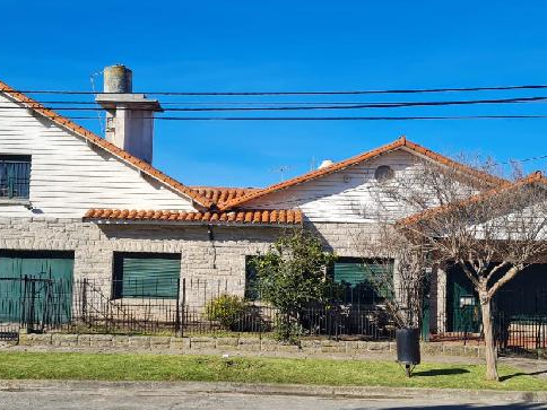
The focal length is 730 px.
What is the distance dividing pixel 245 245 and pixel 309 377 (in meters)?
7.06

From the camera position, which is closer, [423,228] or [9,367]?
[9,367]

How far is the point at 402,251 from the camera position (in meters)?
17.9

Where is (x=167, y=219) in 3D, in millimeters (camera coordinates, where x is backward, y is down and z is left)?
(-18939, 383, 2726)

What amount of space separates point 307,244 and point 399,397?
21.2ft

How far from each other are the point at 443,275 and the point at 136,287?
27.3 feet

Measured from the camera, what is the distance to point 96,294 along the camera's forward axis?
1937cm

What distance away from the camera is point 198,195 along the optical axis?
65.2ft

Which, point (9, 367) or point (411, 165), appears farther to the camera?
point (411, 165)

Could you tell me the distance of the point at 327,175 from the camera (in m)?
20.1

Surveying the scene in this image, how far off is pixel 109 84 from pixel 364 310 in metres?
10.8

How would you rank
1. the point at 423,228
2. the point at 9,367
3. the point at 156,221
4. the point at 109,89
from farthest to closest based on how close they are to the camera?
the point at 109,89 > the point at 156,221 > the point at 423,228 > the point at 9,367

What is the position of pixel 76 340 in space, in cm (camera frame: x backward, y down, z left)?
(-1655, 308, 448)

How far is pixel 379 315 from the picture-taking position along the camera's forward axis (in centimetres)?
1889

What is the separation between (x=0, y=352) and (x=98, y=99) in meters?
9.88

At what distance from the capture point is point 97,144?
20130 millimetres

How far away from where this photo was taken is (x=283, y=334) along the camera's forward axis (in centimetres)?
1696

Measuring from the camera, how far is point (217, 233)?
19586 mm

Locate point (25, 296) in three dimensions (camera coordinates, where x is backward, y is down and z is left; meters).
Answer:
(-18.56, 2.33, 6.31)

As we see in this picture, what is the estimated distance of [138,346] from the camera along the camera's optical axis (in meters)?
16.5

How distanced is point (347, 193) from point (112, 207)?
6412mm

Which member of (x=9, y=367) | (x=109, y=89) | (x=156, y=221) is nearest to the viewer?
(x=9, y=367)

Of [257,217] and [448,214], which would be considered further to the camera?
[257,217]
